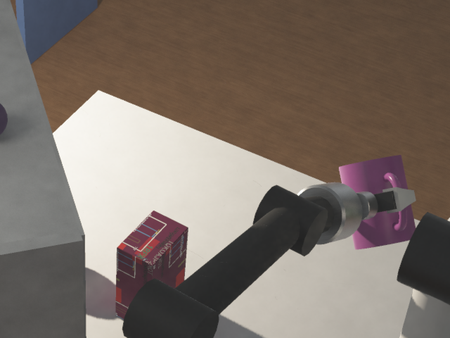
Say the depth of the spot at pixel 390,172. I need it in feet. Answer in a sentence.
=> Relative to the camera, the spot at pixel 390,172 sits at a depth of 4.6 ft.
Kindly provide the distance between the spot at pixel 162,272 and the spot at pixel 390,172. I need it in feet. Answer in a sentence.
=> The distance of the spot at pixel 162,272 from the spot at pixel 390,172 is about 1.3 ft.
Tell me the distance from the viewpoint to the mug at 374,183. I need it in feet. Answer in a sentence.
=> The z-distance from the camera to the mug at 374,183 is 4.6 ft.
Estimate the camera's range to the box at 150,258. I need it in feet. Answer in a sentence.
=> The estimated depth of the box at 150,258 from the camera is 5.2 ft.
